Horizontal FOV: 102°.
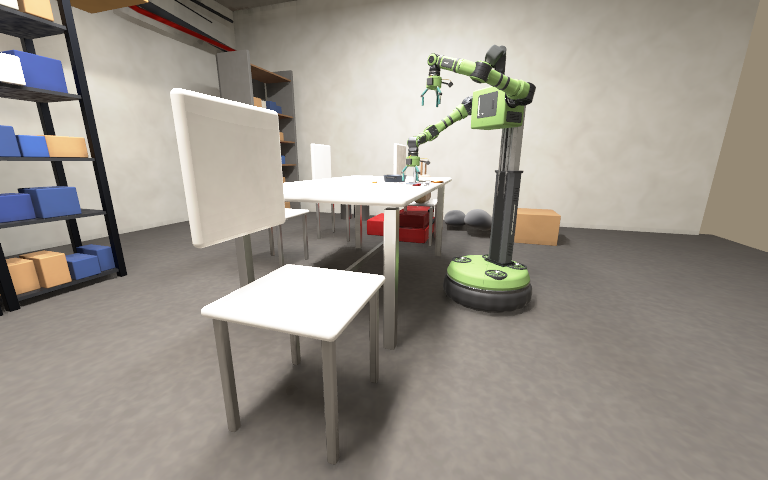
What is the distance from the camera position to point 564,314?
6.431ft

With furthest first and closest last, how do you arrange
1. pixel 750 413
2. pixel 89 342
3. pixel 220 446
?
1. pixel 89 342
2. pixel 750 413
3. pixel 220 446

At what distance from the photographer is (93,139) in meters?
2.283

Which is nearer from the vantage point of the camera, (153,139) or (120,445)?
(120,445)

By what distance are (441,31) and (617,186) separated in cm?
331.5

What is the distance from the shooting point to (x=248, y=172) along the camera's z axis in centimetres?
108.7

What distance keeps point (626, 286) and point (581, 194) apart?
2.463 m

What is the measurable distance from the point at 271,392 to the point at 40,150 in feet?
7.548

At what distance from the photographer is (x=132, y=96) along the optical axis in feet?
13.194

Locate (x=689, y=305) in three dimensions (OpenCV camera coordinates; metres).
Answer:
(2.059, 0.441, 2.094)

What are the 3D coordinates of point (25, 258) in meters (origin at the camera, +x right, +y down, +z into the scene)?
(-2.446, 0.126, 2.119)

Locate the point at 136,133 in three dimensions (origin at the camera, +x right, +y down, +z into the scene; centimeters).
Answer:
(-326.9, -140.7, 410.3)

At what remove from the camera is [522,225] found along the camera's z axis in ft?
11.862

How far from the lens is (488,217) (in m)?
3.852

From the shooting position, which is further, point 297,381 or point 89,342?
point 89,342

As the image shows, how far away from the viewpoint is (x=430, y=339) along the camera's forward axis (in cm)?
167.6

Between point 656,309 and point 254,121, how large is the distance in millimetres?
2581

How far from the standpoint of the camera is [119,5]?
301.3 centimetres

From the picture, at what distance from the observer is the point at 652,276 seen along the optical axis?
262.3 centimetres

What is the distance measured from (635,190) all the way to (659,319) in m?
3.137

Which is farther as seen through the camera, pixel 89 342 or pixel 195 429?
pixel 89 342

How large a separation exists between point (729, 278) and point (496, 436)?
2.926 meters

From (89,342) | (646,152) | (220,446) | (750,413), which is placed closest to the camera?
(220,446)
